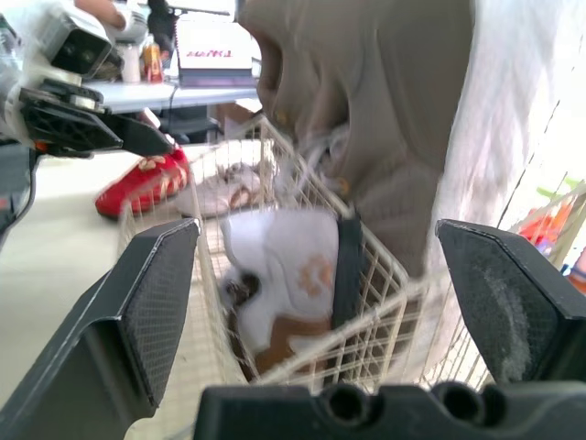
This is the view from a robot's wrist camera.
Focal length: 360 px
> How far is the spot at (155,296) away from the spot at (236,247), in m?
Just about 0.094 m.
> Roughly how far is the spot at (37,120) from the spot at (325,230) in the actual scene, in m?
Estimated: 0.234 m.
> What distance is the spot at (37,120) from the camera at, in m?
The depth is 0.258 m.
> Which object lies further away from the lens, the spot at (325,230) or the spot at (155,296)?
The spot at (325,230), by depth.
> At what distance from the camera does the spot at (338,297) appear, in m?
Approximately 0.169 m.
